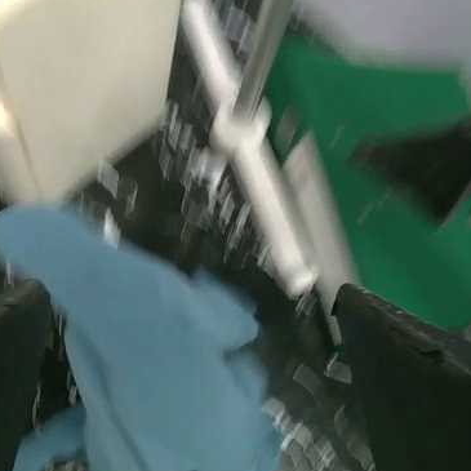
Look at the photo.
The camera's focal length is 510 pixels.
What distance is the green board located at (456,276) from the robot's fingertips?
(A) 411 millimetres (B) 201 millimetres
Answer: A
